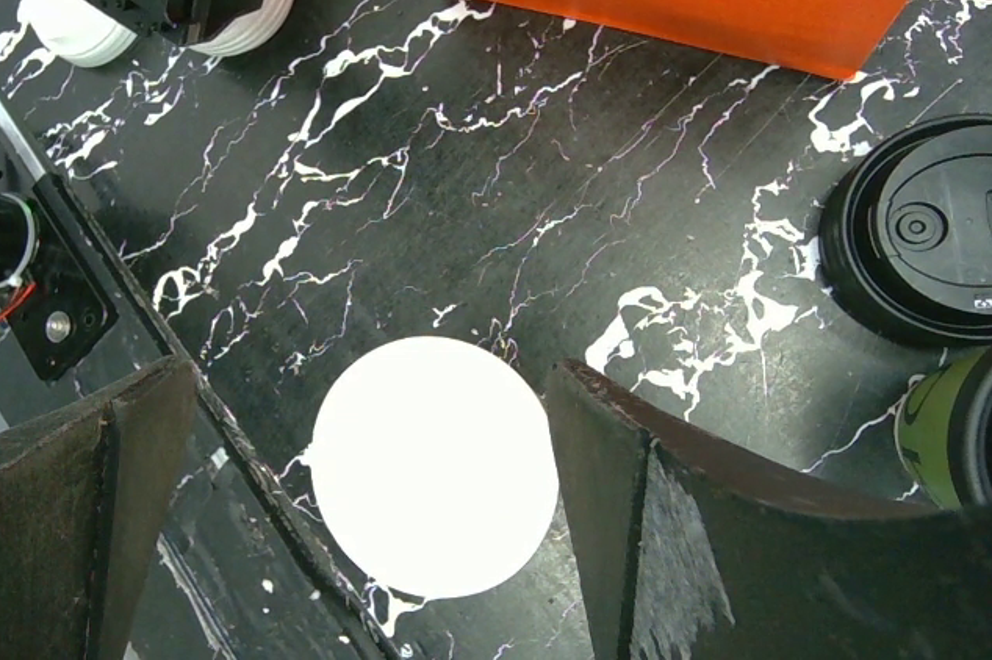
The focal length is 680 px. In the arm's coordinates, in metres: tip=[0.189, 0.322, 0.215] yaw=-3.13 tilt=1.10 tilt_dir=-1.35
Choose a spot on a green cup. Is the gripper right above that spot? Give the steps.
Green cup: at (981, 413)
Spot straight below the gripper: (471, 387)
Offset right in the image ≈ 0.141 m
Offset up in the image ≈ -0.011 m
Image right, in the arm's axes = (cos(yaw), sin(yaw)) = (cos(-3.13), sin(-3.13)) = (-1.000, -0.012)
Image up, in the arm's axes = (-sin(yaw), cos(yaw)) = (0.012, -1.000)
Move = offset right × image right + offset up × image up = 0.141 × (-1.000, -0.012) + (-0.011) × (0.012, -1.000) = (-0.141, 0.009) m
New position = tip + move = (0.189, 0.322) + (-0.141, 0.009) = (0.048, 0.331) m
Length of the move = √((-0.141)² + 0.009²) = 0.141 m
Lined up (within 0.02 m)? 0.141 ≥ 0.02, so no
